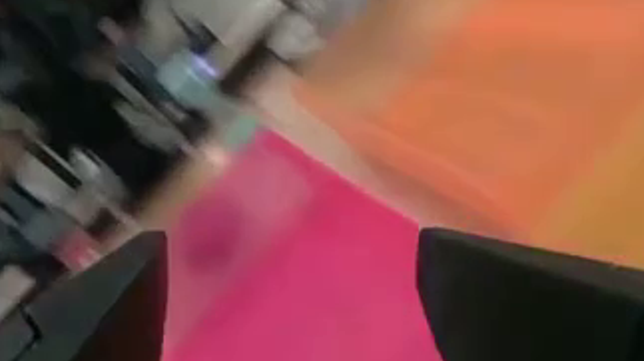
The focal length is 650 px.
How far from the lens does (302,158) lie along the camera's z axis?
478 millimetres

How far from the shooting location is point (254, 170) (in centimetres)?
47.6

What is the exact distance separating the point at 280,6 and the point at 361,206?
41.7 cm

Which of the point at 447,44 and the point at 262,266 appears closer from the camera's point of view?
the point at 262,266

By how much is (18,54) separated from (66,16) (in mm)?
76

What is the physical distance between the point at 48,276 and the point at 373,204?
17.90 inches

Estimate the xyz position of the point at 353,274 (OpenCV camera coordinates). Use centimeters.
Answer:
(1.8, 5.8, 40.8)

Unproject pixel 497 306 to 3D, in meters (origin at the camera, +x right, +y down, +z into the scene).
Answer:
(0.021, 0.016, 0.084)

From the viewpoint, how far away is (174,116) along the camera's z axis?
74.1 cm

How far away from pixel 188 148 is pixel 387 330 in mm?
445

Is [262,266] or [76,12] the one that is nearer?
[262,266]

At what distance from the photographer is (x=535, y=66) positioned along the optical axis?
42.8 cm

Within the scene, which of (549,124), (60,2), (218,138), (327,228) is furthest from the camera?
(218,138)

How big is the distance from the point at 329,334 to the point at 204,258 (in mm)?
138

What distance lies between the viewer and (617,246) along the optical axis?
0.993ft

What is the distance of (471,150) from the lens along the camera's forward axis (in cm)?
41.3

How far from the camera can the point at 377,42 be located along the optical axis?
519 millimetres

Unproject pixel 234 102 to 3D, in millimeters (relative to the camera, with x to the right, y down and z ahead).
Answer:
(-105, -92, 754)

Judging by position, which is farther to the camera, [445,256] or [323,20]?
[323,20]

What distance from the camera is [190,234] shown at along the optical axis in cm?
47.5

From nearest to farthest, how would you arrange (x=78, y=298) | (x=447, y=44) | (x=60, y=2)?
(x=78, y=298) → (x=447, y=44) → (x=60, y=2)

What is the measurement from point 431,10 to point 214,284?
10.82 inches

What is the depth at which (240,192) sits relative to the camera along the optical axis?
1.569 ft
